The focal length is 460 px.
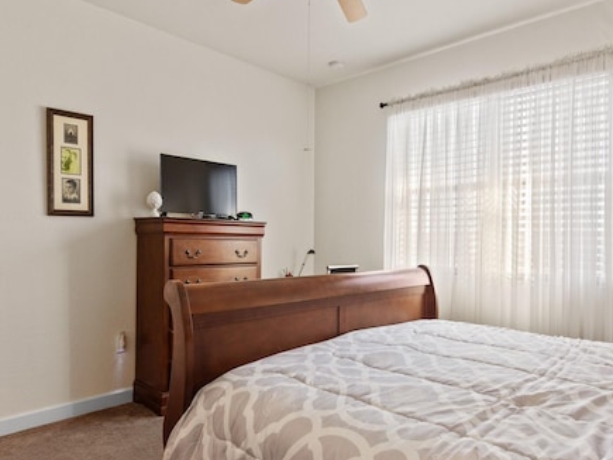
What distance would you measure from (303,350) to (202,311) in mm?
462

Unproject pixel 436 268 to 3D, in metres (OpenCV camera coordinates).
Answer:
(1.06, 0.32, 3.64)

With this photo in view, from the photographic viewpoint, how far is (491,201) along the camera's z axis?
3.32 meters

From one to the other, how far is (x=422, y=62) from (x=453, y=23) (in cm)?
60

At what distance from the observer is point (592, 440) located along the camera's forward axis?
3.20 ft

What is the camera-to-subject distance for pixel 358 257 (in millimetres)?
4307

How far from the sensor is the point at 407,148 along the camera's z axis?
390 cm

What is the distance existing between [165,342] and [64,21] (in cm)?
218

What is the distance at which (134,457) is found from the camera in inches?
97.2

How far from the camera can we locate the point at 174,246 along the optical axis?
3156mm

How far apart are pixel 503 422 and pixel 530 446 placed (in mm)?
139

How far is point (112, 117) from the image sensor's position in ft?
11.0

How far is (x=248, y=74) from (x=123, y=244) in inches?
75.2

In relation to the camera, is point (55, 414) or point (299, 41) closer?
point (55, 414)

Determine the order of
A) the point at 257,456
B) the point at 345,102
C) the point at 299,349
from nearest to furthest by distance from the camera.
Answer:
the point at 257,456
the point at 299,349
the point at 345,102

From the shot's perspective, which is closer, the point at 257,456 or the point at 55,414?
the point at 257,456

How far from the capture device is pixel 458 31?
3425 mm

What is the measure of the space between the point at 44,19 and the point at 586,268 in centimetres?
382

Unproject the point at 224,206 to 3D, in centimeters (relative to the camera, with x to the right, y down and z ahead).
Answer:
(-66, -18, 382)

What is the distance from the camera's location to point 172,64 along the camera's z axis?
3.70 metres

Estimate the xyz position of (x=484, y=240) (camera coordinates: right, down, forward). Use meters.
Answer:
(1.34, 0.08, 3.33)

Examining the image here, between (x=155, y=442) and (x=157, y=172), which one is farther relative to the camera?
(x=157, y=172)

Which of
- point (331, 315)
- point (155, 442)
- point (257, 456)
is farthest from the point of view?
point (155, 442)
